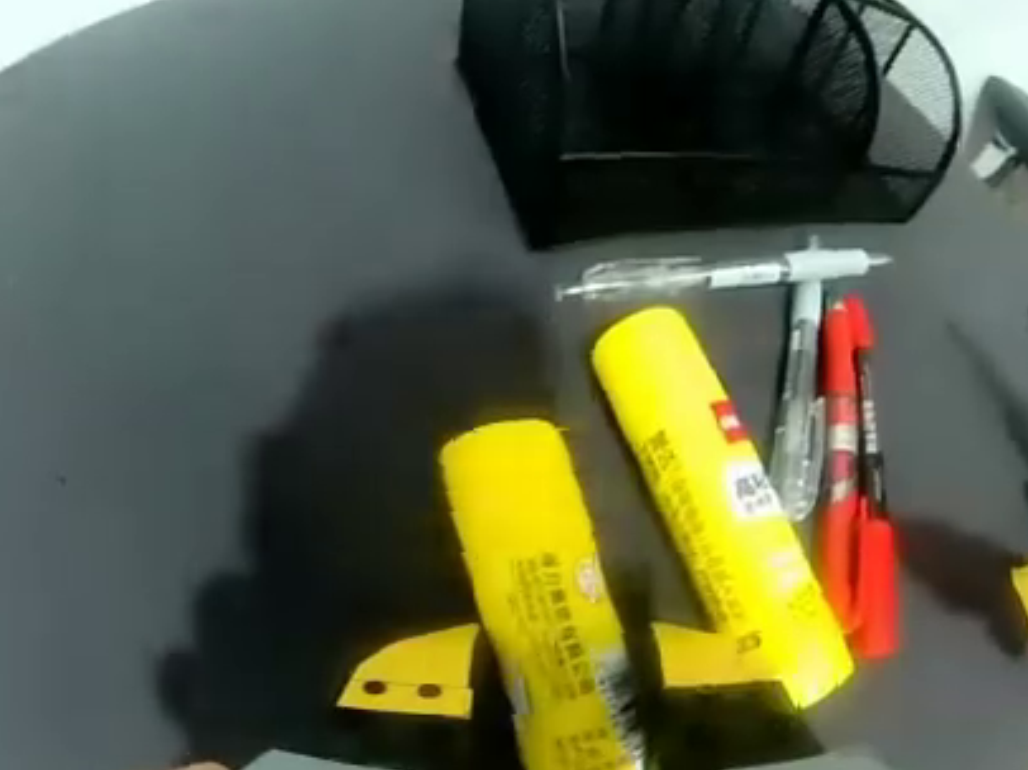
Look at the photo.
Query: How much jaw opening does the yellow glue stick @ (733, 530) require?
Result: The real-world width of the yellow glue stick @ (733, 530) is close to 2.7 centimetres.
